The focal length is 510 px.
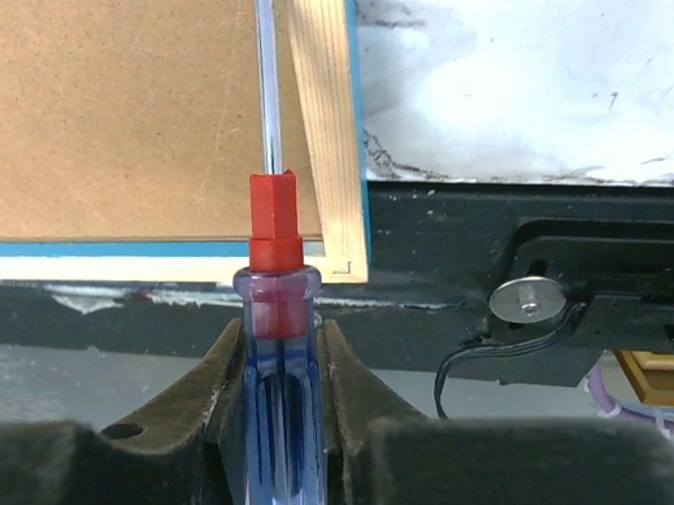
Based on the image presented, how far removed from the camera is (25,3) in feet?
0.46

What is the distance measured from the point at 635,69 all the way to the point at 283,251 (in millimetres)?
109

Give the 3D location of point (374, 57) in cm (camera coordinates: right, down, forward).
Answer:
(1.1, -5.6, 14.7)

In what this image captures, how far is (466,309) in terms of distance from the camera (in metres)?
0.23

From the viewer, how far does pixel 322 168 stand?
16.5 centimetres

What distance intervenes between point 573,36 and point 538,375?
177 millimetres

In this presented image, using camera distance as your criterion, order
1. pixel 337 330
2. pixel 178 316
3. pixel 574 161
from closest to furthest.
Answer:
pixel 337 330 < pixel 574 161 < pixel 178 316

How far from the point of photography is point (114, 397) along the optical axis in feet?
1.11

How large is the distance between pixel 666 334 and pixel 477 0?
161mm

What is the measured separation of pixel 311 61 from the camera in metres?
0.14

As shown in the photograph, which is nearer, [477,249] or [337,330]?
[337,330]

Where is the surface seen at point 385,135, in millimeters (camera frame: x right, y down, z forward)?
(15, -38, 166)

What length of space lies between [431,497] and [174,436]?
4.7 centimetres

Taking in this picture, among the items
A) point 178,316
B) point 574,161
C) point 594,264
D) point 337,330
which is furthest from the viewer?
point 178,316

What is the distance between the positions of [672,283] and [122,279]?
0.23 m

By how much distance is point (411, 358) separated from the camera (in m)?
0.26

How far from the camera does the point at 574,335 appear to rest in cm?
22.7

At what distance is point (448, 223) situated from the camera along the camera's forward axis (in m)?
0.19

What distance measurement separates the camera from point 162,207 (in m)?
0.19

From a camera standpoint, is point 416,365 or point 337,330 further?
point 416,365

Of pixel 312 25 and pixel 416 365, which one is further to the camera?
pixel 416 365

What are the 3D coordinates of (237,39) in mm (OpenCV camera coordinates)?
(-28, -60, 142)

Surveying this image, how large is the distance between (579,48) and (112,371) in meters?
0.30
